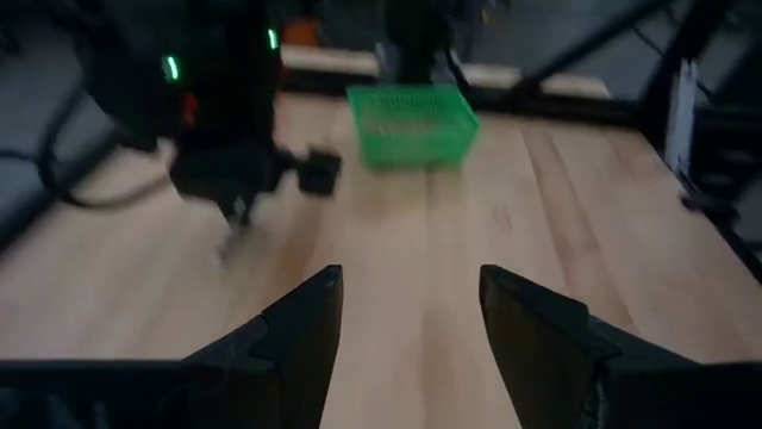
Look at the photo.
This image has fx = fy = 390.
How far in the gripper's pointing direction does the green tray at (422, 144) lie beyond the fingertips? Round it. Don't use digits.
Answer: Thirty-seven centimetres
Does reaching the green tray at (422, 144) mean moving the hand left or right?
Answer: Right
